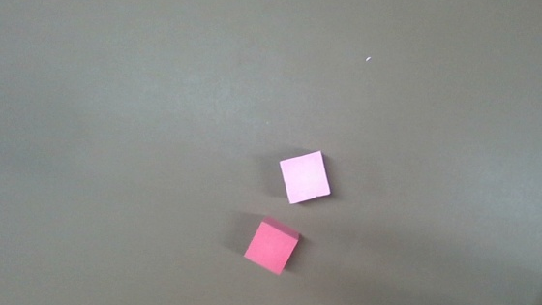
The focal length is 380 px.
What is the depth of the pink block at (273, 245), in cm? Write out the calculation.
Actual size ~ 5.9 cm
Edge pixels: (255, 235), (290, 255)
Apparent size = sqrt((290 - 255)**2 + (255 - 235)**2) = 40 px
Distance from the camera = focal length * actual size / apparent size = 380 * 5.9 / 40 = 56.0 cm
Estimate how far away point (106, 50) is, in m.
0.570
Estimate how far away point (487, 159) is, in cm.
58.7
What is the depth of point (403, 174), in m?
0.590
